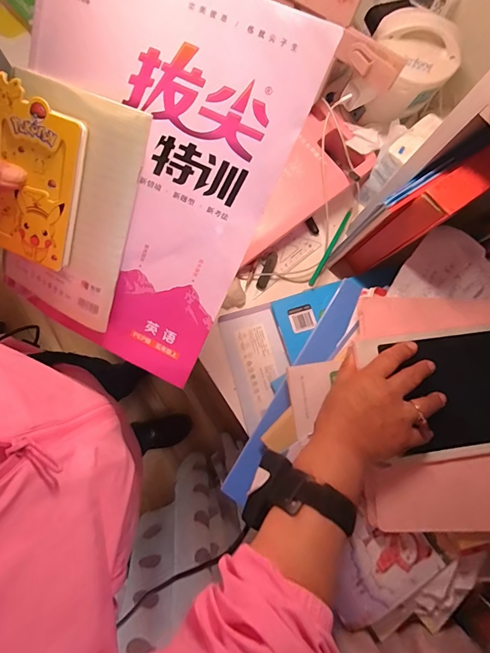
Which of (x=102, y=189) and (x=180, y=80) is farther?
(x=102, y=189)

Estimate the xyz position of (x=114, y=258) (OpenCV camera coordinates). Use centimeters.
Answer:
(-10.6, -5.8, 28.0)

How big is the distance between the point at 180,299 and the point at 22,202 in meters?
0.148

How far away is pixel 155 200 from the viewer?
0.887 ft

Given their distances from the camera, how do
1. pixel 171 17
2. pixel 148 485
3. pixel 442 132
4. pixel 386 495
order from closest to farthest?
pixel 171 17 < pixel 442 132 < pixel 386 495 < pixel 148 485

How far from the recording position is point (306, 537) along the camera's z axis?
32.7 cm

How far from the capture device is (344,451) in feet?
1.216

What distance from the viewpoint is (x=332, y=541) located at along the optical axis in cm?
33.2

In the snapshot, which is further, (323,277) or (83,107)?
(323,277)

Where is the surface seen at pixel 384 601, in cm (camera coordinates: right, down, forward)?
(15.2, 29.7, 48.2)

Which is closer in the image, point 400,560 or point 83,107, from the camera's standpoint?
point 83,107

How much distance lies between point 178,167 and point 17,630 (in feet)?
0.901

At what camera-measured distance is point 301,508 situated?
0.341 meters

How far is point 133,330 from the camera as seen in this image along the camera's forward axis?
0.326 metres

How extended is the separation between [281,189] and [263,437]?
33.2 cm

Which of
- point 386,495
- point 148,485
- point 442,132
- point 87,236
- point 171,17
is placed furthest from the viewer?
point 148,485

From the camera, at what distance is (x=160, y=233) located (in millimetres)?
283

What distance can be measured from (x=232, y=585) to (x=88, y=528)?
11.8 cm

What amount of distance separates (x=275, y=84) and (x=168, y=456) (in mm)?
1272

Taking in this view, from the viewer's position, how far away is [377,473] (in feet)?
1.468

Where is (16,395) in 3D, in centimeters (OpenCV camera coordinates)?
(-15.7, 4.2, 24.8)

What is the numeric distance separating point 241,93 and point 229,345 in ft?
1.198

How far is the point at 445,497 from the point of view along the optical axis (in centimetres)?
45.7
